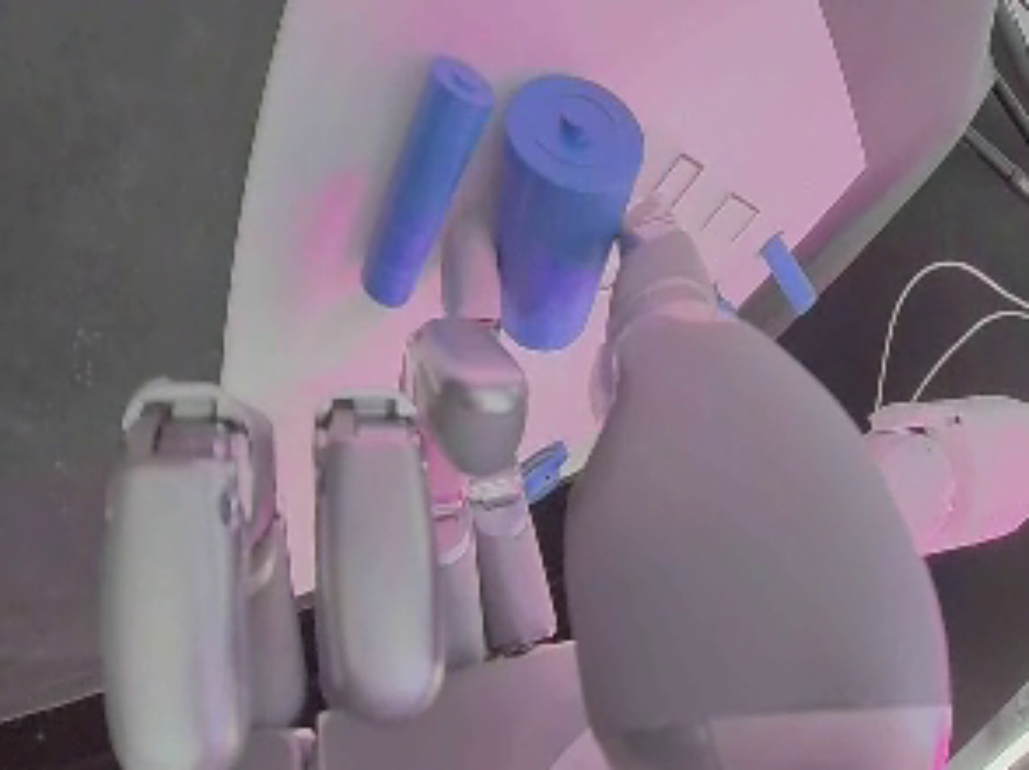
- How wide is the blue rod @ x=428, y=173, so I know how far to open the claw?
- 0.014 metres.
- So how long's the blue rod @ x=428, y=173?
Options: 0.023 metres | 0.010 metres | 0.050 metres | 0.005 metres
- 0.050 metres
